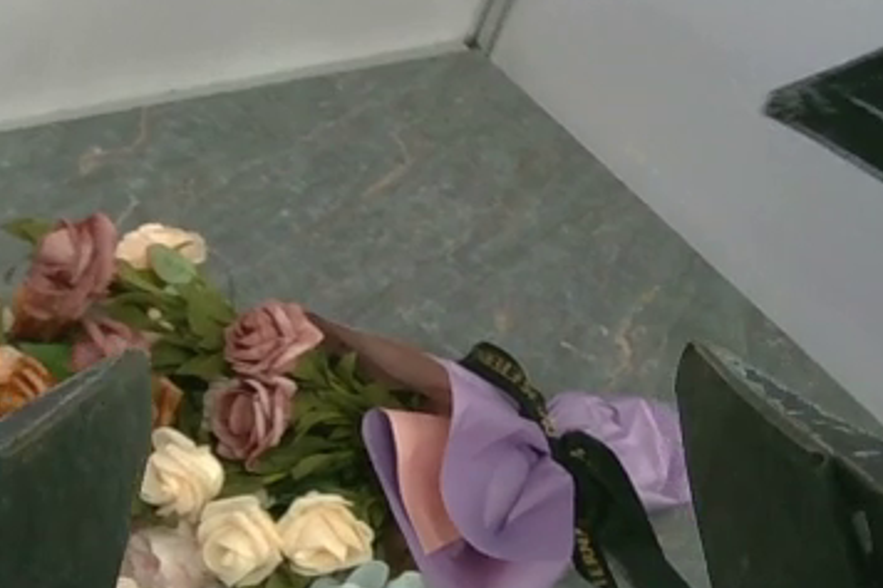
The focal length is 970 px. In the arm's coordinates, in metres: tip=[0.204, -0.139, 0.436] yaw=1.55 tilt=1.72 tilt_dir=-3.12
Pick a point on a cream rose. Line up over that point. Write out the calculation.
Cream rose: pixel (323, 539)
Going straight down, the gripper lands: below the image
Error right in the image ≈ 0.050 m
Error up in the image ≈ 0.175 m
Image right, in the arm's axes = (cos(yaw), sin(yaw)) = (cos(1.55), sin(1.55)) = (0.021, 1.000)
Image up, in the arm's axes = (-sin(yaw), cos(yaw)) = (-1.000, 0.021)
Move = error right × image right + error up × image up = 0.050 × (0.021, 1.000) + 0.175 × (-1.000, 0.021) = (-0.174, 0.054) m
New position = tip + move = (0.204, -0.139) + (-0.174, 0.054) = (0.030, -0.085) m
Length of the move = √((-0.174)² + 0.054²) = 0.182 m
Already lined up (within 0.02 m)? 0.182 ≥ 0.02, so no
